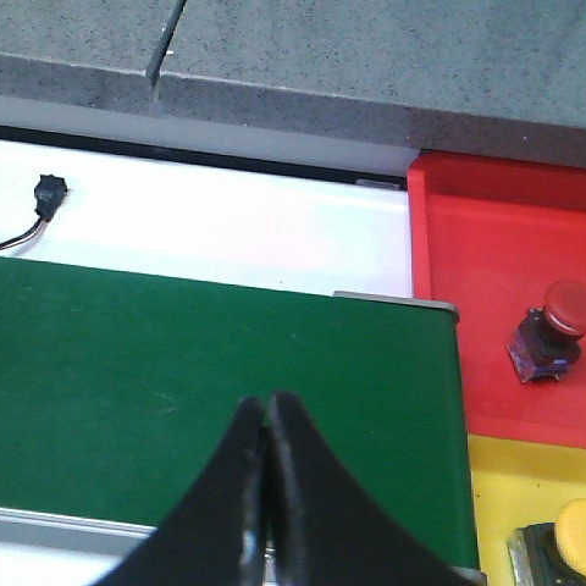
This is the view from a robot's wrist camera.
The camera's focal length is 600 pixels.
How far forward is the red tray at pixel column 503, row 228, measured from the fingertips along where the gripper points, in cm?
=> roughly 39.7 centimetres
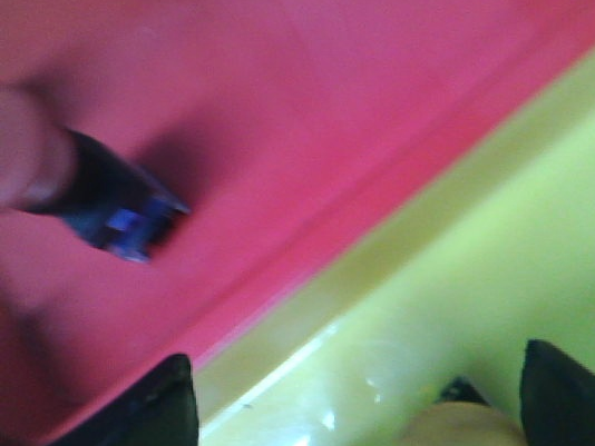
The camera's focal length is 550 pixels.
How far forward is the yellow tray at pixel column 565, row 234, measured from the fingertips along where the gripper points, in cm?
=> roughly 9.5 centimetres
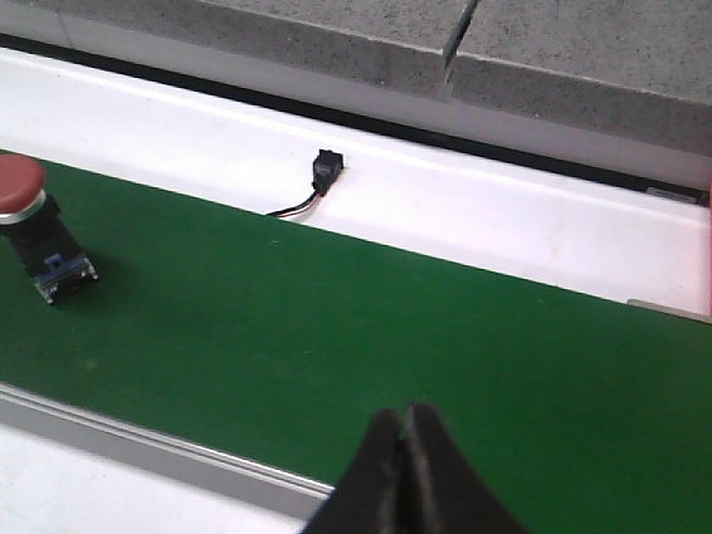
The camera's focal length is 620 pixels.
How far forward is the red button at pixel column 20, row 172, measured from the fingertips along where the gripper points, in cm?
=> roughly 20.0 centimetres
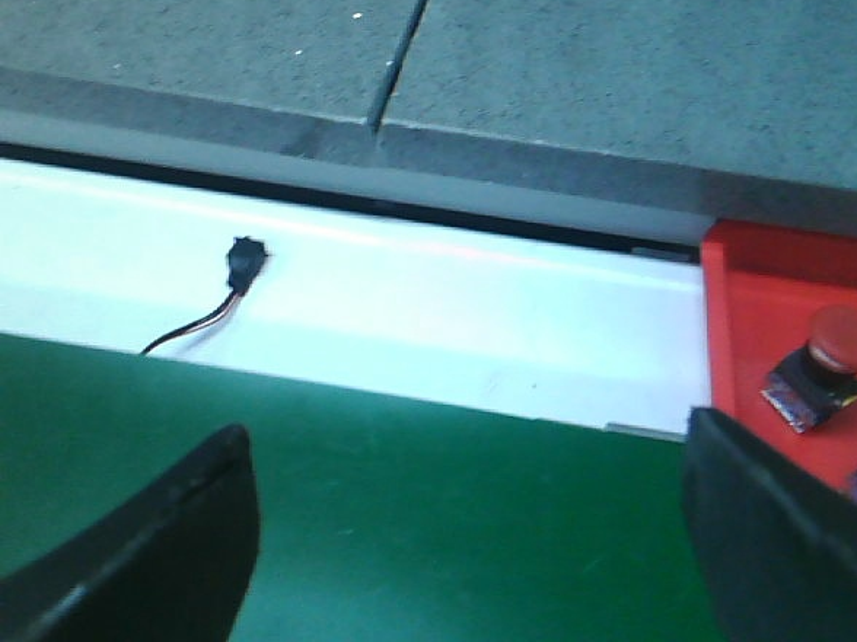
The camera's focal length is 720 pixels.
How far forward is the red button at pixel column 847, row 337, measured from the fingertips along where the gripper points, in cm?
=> roughly 23.6 centimetres
